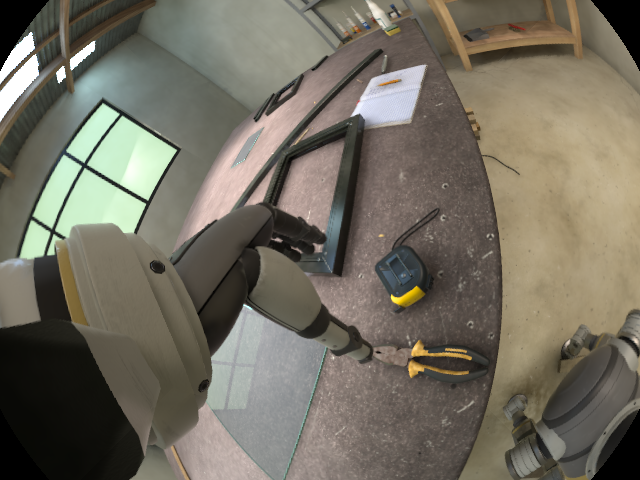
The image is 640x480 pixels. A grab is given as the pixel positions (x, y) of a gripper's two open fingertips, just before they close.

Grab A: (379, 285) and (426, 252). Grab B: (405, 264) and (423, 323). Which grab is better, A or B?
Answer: A

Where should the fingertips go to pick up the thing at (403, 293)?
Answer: [[383, 295], [433, 260]]

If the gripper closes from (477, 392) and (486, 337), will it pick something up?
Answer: No

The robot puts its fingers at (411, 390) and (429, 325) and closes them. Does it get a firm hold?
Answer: Yes

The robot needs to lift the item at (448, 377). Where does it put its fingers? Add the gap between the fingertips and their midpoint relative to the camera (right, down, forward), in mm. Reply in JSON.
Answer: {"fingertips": [[422, 384], [433, 334]], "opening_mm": 62, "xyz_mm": [124, 137, 202]}

